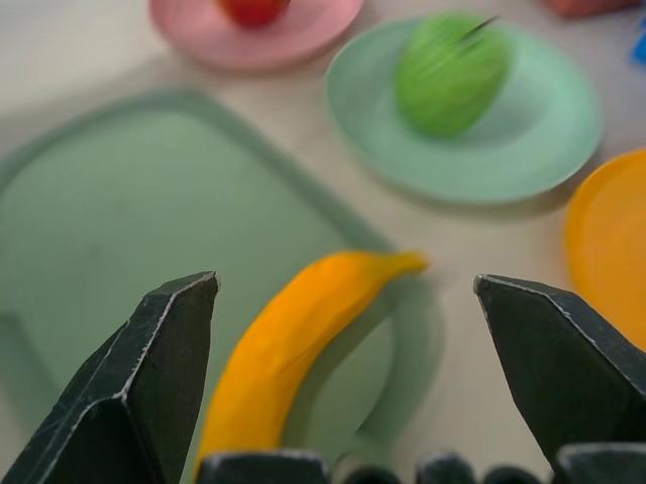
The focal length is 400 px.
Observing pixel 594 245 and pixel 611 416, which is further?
pixel 594 245

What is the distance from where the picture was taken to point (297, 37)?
1.135 ft

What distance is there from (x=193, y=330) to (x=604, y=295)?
0.23 meters

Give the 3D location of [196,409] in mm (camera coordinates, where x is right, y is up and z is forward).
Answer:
(-26, -35, 82)

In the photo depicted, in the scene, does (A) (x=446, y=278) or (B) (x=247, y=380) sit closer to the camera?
(B) (x=247, y=380)

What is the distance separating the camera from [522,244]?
244mm

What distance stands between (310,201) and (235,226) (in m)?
0.05

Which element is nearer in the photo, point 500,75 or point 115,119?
point 500,75

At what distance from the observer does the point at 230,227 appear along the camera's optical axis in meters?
0.25

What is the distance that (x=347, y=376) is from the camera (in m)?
0.20

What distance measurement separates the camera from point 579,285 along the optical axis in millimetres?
222

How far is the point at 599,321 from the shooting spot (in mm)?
70

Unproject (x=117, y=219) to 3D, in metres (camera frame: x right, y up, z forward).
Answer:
(-0.130, 0.015, 0.254)

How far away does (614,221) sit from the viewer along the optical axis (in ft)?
0.82

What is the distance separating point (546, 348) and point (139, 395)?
0.236ft

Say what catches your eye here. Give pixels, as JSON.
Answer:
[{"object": "red apple", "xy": [252, 9]}]

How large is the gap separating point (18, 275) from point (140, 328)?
0.733 ft

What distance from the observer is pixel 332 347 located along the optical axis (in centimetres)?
21.2
